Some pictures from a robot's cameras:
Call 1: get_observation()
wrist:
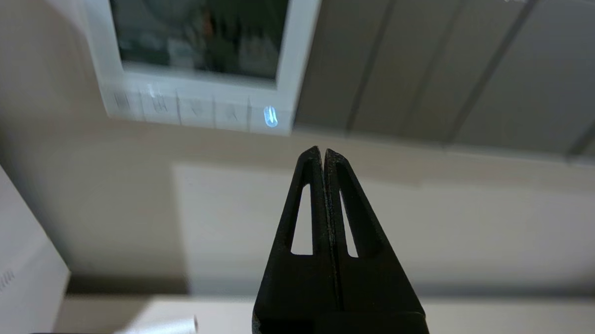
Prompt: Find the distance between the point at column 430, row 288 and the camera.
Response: roughly 339 millimetres

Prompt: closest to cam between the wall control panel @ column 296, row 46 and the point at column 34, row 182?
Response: the wall control panel @ column 296, row 46

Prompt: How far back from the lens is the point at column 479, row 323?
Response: roughly 294 millimetres

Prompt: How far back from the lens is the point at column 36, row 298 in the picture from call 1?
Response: roughly 214 millimetres

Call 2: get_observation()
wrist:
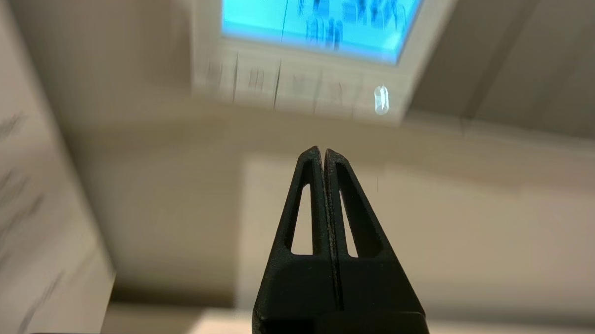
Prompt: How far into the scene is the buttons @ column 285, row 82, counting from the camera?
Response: roughly 125 millimetres

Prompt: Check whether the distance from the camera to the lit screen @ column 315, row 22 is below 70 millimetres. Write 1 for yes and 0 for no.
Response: 0

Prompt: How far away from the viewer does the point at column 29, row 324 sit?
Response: roughly 153 millimetres

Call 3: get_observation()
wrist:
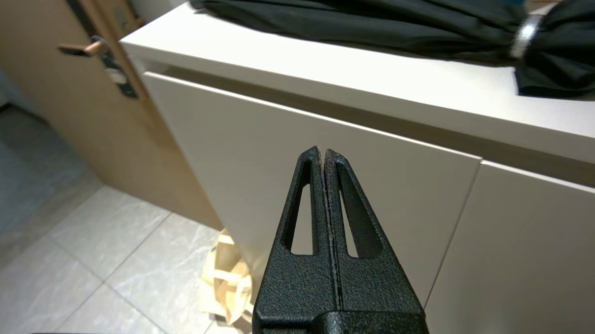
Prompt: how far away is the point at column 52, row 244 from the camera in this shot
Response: roughly 1237 millimetres

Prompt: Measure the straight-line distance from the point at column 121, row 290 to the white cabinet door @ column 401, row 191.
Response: roughly 1063 millimetres

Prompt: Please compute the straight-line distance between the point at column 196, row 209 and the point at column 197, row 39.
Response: roughly 788 millimetres

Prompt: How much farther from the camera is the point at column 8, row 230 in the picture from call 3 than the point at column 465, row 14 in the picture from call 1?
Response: 1193 millimetres

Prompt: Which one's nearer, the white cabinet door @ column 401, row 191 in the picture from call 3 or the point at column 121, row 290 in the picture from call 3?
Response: the white cabinet door @ column 401, row 191 in the picture from call 3

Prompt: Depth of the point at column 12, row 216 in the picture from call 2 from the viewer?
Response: roughly 132 millimetres

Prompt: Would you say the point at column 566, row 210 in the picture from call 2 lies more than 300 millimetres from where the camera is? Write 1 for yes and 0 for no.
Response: 0

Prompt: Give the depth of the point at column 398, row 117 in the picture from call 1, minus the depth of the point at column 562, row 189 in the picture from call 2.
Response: -32 millimetres

